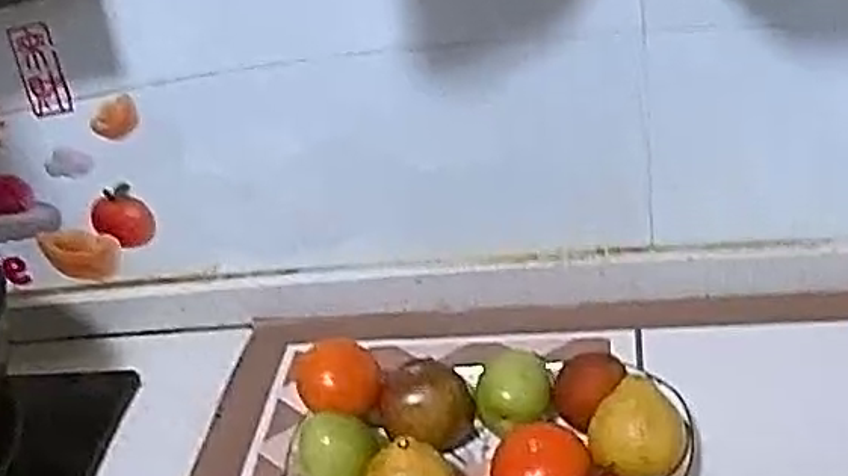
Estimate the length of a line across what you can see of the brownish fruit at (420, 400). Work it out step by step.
Actual span: about 6.3 cm
Edges: (383, 390), (473, 415)
Span in pixels = sqrt((473 - 383)^2 + (415 - 390)^2) = 93 px
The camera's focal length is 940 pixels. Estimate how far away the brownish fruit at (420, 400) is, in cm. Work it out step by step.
Depth = focal length * actual span / span in pixels = 940 * 6.3 / 93 = 63.7 cm
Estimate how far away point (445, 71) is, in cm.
65.6
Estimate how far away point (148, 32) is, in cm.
63.1
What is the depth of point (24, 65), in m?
0.65
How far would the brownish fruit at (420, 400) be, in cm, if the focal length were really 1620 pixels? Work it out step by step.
Depth = focal length * actual span / span in pixels = 1620 * 6.3 / 93 = 109.7 cm
